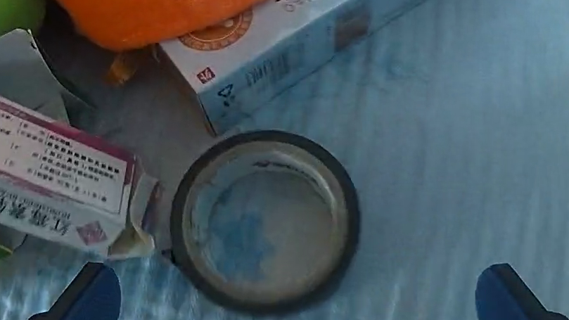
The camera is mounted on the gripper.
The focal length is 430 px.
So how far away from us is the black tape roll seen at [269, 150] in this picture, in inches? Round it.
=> 5
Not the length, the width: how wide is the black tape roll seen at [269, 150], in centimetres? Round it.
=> 5
